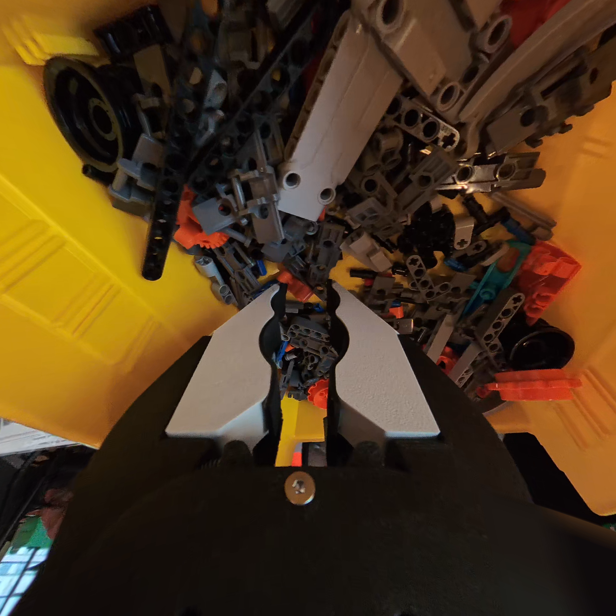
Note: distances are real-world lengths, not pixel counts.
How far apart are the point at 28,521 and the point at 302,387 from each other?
366.1 centimetres

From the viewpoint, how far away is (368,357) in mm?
85

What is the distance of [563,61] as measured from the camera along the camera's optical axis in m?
0.078

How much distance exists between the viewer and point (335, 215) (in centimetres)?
12.7

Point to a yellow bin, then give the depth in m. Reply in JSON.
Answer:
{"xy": [76, 266], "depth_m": 0.092}

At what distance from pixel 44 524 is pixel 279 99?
10.382ft

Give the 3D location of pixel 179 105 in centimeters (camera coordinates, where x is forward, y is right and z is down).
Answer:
(7.7, -3.8, -6.1)

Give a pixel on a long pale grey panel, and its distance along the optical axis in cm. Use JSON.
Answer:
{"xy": [333, 140], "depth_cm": 8.8}

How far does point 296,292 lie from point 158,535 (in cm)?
11.8

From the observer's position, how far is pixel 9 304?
75 mm

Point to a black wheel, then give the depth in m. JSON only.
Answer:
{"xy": [90, 113], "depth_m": 0.090}

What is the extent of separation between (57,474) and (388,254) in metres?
3.052

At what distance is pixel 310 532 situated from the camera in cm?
4.4

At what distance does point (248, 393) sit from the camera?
0.240 ft

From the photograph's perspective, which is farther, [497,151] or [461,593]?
[497,151]

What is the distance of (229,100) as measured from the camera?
0.086 meters

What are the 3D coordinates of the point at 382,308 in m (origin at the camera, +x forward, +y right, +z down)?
(0.163, 0.047, 0.000)

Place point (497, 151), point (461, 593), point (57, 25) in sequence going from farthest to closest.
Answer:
point (497, 151)
point (57, 25)
point (461, 593)

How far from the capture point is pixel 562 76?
0.082 meters

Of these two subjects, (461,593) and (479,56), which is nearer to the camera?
(461,593)
